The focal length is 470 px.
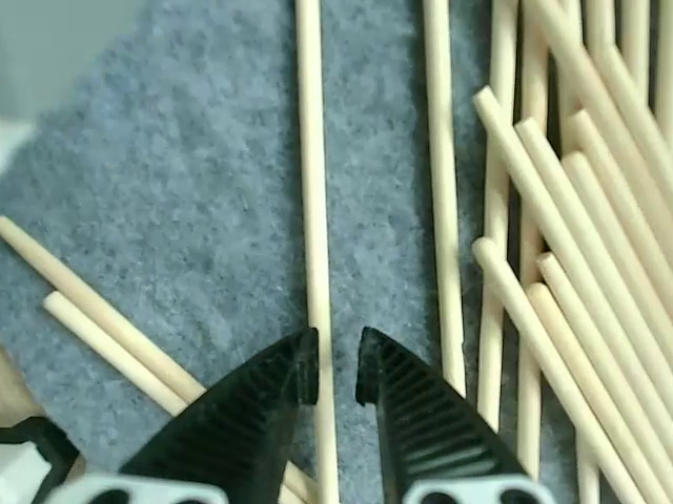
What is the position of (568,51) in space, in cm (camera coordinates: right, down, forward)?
(5.2, -4.7, 11.1)

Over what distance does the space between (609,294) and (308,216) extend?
8.3 centimetres

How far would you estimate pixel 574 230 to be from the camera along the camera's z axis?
12.2 centimetres

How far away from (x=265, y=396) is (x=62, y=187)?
7.9cm

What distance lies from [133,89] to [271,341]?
7.5cm

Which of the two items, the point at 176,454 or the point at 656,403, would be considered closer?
the point at 176,454

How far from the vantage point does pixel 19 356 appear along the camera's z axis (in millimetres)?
132

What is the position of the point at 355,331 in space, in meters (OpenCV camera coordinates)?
(0.002, 0.022, 0.132)

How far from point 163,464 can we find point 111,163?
79 millimetres

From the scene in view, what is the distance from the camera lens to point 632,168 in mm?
120

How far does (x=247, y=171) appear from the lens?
124 millimetres

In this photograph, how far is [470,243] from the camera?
128 mm

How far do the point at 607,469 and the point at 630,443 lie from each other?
10mm

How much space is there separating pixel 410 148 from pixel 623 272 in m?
0.066

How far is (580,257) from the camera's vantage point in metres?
0.125

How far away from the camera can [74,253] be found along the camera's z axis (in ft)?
0.419

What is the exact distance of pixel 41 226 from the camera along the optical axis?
0.415 feet

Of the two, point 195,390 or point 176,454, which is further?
point 195,390

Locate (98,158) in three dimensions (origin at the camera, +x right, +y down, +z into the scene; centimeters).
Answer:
(-6.5, -2.5, 12.4)

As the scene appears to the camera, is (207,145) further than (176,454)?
Yes

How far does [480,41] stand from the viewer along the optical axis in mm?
120
